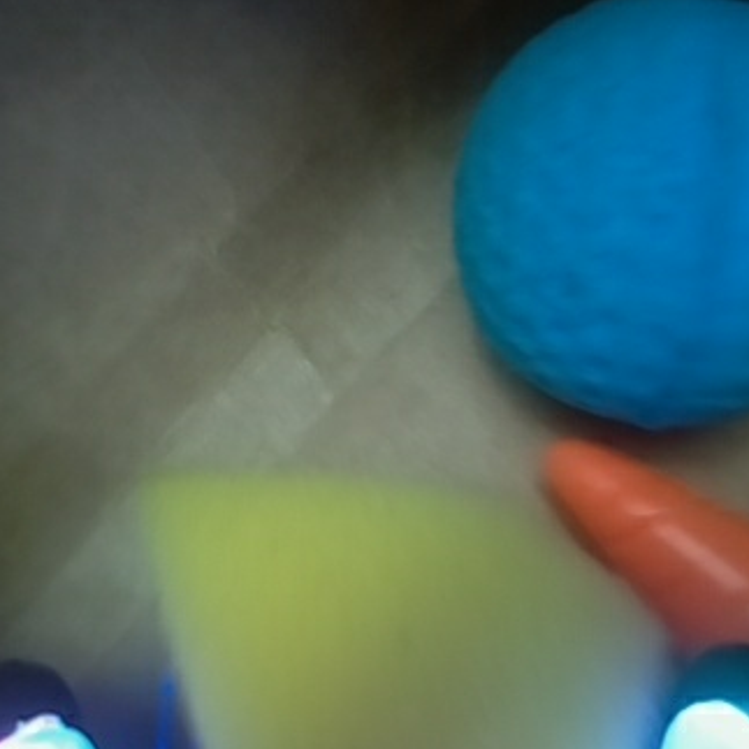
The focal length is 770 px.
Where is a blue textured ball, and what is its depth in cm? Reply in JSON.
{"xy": [680, 205], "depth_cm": 5.6}
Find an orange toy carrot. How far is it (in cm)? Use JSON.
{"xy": [692, 553], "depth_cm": 7.3}
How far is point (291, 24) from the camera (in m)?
0.080
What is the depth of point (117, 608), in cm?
8.1
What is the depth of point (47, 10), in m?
0.068
